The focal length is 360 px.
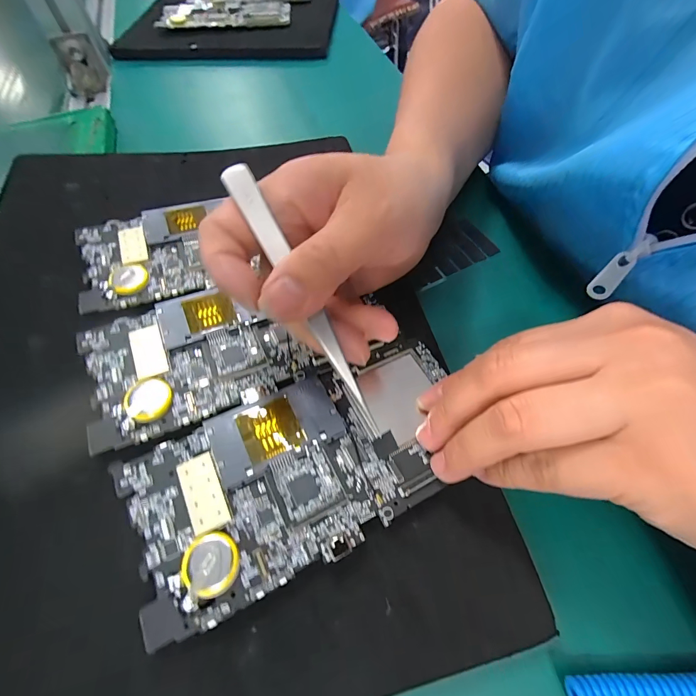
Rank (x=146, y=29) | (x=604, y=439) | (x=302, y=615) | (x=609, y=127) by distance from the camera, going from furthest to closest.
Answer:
(x=146, y=29) > (x=609, y=127) > (x=302, y=615) > (x=604, y=439)

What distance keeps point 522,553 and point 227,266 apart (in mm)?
165

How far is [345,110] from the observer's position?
45.1 cm

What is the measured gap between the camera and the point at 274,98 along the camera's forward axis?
42.3cm

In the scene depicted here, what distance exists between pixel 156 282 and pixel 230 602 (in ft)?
0.538

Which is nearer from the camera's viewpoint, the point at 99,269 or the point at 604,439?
the point at 604,439

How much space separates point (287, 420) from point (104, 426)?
79 millimetres

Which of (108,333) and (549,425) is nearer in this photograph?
(549,425)

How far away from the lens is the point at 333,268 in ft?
0.463

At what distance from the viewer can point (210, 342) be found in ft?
0.623

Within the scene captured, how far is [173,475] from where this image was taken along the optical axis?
155 mm

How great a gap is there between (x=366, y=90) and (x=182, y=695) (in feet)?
1.755

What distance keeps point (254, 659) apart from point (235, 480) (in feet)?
0.204

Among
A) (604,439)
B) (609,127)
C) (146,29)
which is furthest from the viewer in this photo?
(146,29)

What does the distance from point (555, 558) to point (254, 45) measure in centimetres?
53.0

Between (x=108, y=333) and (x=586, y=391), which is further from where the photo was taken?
(x=108, y=333)

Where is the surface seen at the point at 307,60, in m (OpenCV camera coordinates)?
(-0.045, -0.318, 0.403)

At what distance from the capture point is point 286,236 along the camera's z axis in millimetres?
154

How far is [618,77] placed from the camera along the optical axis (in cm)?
17.6

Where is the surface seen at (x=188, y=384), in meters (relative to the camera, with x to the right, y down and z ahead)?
(-0.077, 0.018, 0.176)

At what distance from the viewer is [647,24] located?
0.523 ft

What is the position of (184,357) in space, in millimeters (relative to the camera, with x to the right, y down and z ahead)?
(-82, 5, 183)

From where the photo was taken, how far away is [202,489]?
0.149 m
